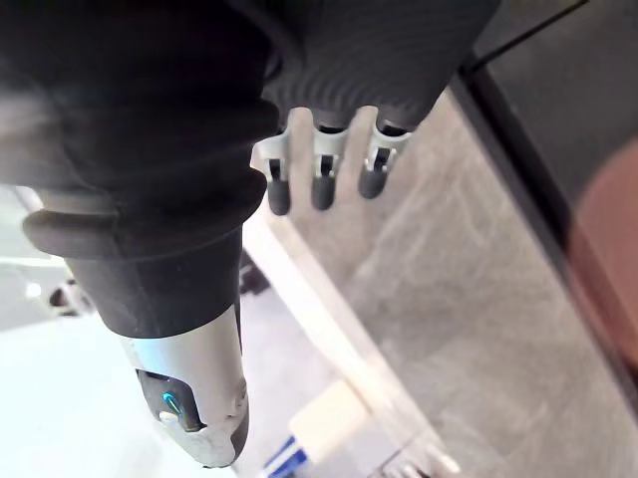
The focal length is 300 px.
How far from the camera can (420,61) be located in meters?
0.078

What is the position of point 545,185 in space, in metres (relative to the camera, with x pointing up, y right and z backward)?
(0.056, 0.198, -0.246)

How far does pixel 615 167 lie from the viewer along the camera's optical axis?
0.261m

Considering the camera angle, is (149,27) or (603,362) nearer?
(149,27)

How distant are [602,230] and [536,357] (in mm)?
128

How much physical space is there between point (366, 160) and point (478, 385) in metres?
0.191

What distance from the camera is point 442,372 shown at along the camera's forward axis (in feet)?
0.719

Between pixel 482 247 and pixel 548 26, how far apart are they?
0.733ft

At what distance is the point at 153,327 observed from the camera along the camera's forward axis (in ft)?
0.212

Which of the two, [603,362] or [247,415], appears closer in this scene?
[247,415]

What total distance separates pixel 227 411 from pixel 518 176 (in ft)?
0.901

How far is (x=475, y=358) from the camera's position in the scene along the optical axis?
22.4cm

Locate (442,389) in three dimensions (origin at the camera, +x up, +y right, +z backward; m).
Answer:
(-0.102, 0.097, -0.218)

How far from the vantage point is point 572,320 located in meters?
0.241

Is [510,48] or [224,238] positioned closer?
[224,238]

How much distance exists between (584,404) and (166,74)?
13.77 inches

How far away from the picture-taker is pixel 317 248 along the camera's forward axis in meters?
0.208

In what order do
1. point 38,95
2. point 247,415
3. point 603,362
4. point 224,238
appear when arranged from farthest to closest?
point 603,362, point 247,415, point 224,238, point 38,95

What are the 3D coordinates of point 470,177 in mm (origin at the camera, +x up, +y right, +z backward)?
(59, 127, -234)

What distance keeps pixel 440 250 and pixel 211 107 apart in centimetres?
21.1

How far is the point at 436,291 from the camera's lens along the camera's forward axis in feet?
0.730

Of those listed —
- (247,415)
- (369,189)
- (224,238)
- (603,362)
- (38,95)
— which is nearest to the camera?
(38,95)

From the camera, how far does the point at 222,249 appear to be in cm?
6.6
